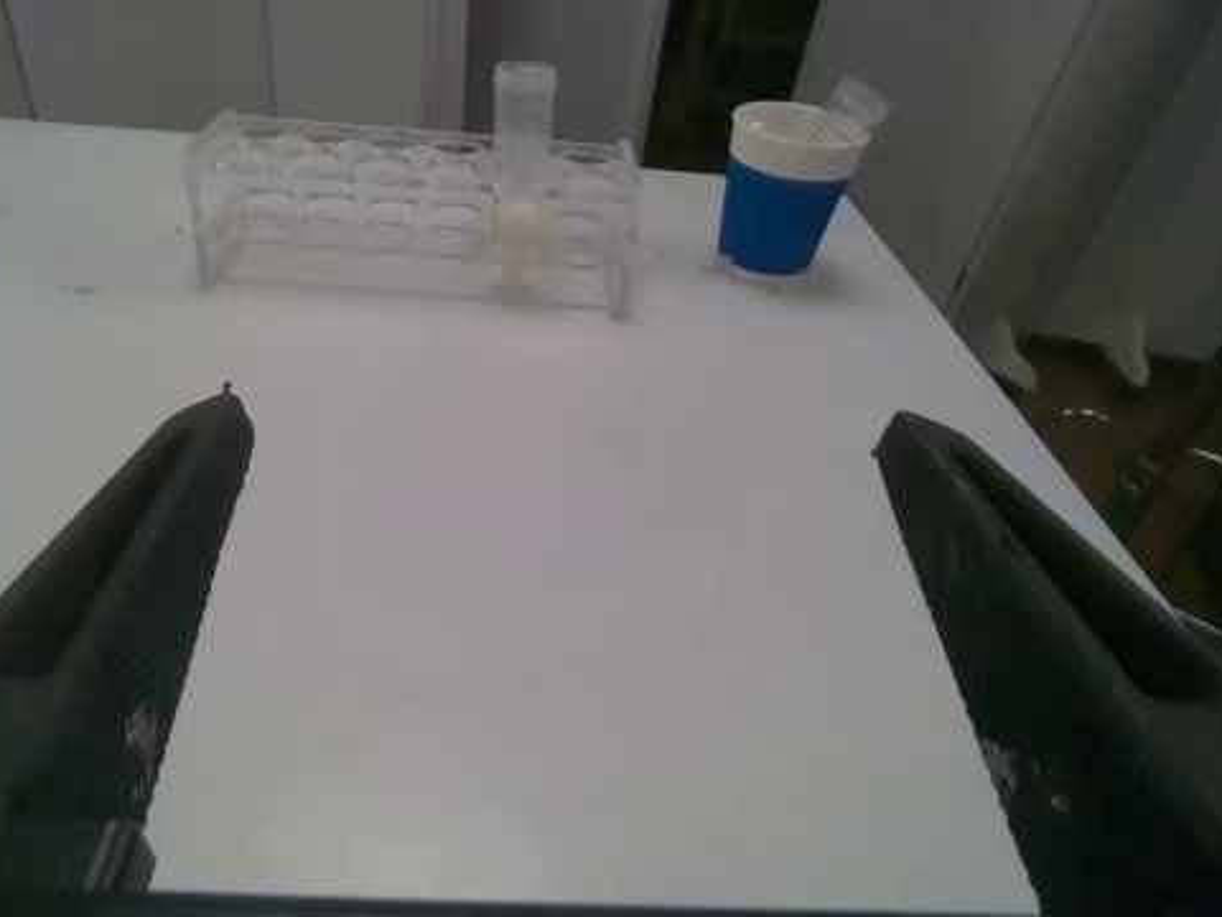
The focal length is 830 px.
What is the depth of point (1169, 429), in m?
0.986
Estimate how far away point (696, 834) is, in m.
0.234
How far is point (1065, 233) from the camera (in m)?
1.610
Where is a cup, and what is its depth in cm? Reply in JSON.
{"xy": [787, 169], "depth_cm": 45.6}
